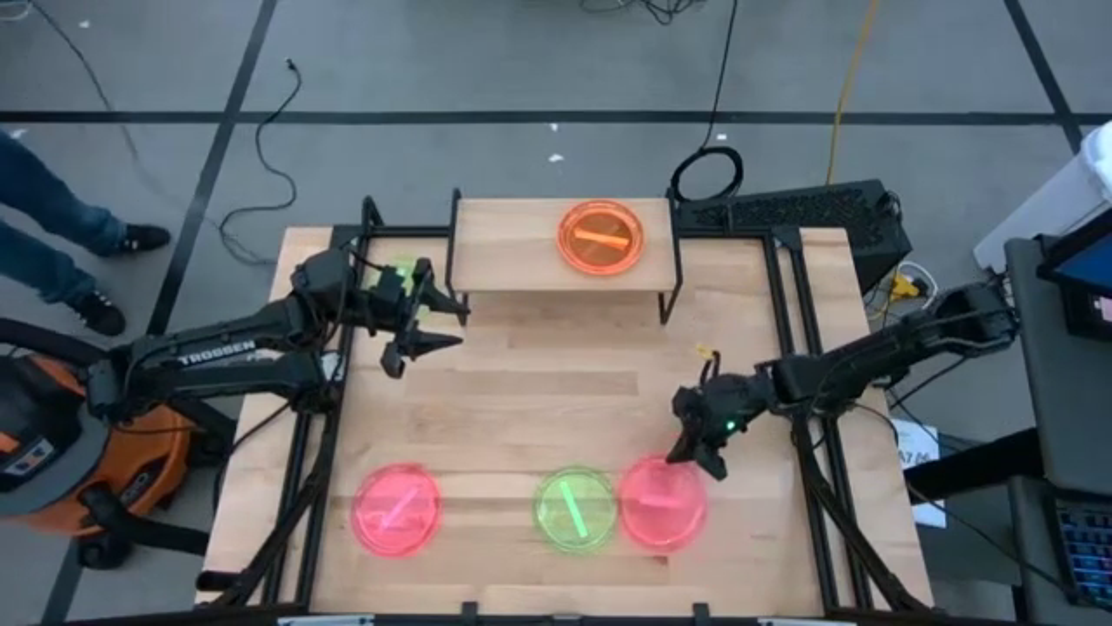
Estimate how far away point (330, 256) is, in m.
0.738
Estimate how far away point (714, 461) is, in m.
0.814
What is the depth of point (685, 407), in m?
0.849
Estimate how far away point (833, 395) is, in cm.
88.9
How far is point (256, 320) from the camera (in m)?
0.772
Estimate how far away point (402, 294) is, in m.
0.800
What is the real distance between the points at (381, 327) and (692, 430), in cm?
52.1
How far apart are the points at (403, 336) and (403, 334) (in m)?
0.003
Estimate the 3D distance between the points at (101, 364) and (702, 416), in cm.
84.2
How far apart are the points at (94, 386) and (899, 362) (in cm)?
111.0
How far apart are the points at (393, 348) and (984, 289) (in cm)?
77.8
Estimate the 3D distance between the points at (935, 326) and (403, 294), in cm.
71.2
